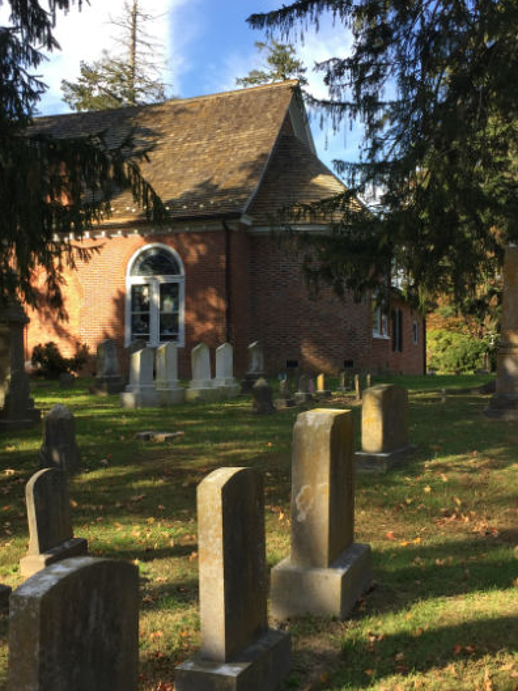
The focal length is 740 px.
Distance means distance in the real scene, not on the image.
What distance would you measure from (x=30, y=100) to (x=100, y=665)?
829 cm

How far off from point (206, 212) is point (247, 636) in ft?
60.9

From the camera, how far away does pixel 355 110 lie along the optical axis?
48.3 ft

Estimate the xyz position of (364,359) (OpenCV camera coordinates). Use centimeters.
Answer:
(317, 41, 2253)

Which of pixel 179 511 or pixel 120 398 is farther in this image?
pixel 120 398

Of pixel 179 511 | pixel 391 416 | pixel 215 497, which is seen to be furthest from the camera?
pixel 391 416

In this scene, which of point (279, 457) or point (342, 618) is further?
point (279, 457)

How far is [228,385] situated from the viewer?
17.4m

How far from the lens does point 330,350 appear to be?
73.1 ft

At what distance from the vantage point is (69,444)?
8.81 metres

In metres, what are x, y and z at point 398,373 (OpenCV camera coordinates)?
(4.82, 0.97, 25.95)

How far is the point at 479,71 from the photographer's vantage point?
1367 cm

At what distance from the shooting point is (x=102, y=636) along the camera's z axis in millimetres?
2562

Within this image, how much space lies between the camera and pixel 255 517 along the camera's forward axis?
3.98 meters

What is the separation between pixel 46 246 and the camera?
875 cm

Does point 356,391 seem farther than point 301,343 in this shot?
No

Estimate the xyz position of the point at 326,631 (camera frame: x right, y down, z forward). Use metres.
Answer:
(0.41, 1.75, 4.56)

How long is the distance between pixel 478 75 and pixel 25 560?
39.4 feet

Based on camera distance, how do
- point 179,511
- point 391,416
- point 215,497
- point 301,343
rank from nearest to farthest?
1. point 215,497
2. point 179,511
3. point 391,416
4. point 301,343

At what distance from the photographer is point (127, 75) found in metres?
38.0

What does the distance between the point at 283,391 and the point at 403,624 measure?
1095 centimetres

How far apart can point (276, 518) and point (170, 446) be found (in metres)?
3.78

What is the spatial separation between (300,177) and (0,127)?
51.4 feet
